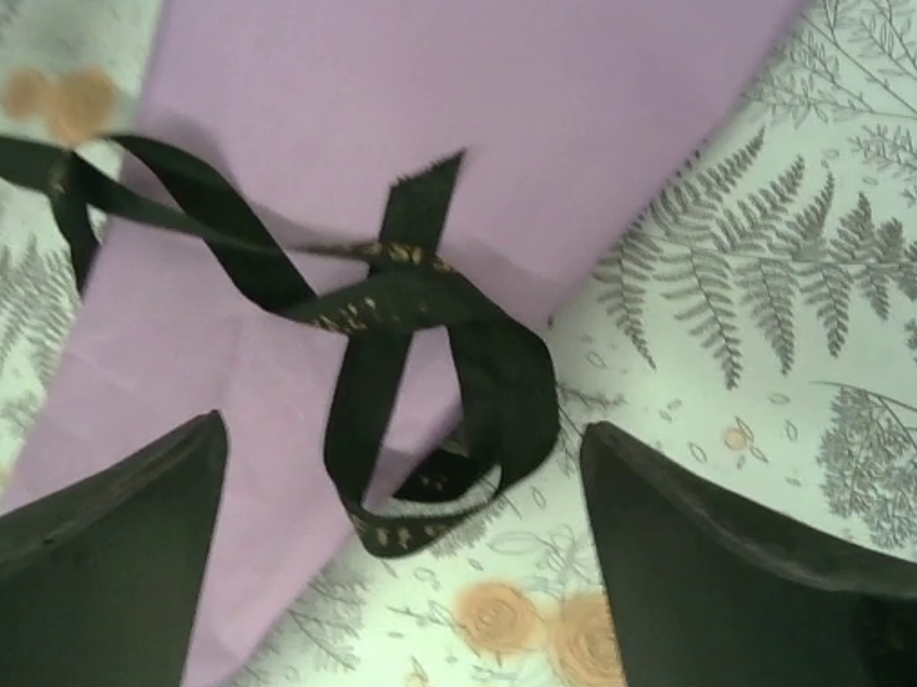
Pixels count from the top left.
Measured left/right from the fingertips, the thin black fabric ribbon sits 0.2 centimetres to the right.
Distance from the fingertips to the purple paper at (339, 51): 20.9 centimetres.
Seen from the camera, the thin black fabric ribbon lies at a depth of 25.9 centimetres.
